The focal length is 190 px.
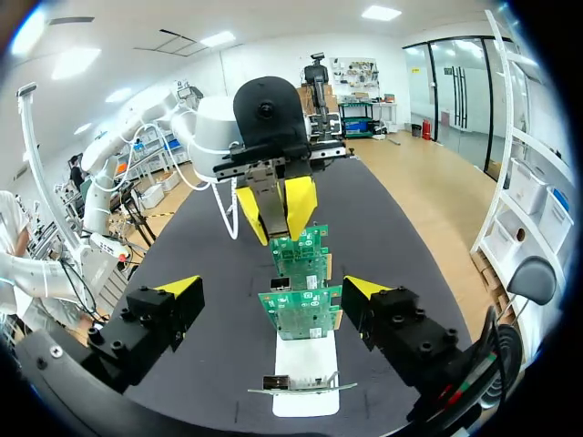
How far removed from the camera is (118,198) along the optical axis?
1.097 m

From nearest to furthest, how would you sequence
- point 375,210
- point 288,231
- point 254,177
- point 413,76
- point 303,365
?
point 254,177 < point 288,231 < point 303,365 < point 375,210 < point 413,76

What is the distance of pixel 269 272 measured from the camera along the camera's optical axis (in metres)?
0.339

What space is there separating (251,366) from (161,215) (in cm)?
268.7

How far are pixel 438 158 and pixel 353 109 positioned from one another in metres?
1.972

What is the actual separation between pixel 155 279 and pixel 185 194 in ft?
8.732

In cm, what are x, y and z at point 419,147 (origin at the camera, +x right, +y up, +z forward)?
(252.8, 119.5, 266.9)

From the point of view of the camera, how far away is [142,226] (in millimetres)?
1475

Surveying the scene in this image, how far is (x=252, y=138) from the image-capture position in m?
0.185

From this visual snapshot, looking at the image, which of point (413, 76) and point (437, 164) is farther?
point (413, 76)

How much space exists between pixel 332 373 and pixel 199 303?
195mm

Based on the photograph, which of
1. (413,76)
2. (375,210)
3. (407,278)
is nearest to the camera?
(407,278)

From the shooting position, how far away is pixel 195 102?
3381 millimetres

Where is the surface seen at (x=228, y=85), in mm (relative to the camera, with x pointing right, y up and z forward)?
(-1073, 2645, 3240)

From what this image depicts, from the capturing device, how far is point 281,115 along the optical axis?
0.558 feet

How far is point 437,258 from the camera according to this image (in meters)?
0.997

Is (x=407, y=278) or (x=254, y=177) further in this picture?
(x=407, y=278)

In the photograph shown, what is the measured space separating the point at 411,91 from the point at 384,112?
992mm

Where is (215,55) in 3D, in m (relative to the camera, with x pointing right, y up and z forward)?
(-1.341, 3.259, 2.828)

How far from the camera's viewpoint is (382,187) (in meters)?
0.500

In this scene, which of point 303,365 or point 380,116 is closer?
point 303,365

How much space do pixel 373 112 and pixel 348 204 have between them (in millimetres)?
4002

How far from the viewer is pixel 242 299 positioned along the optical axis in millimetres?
298
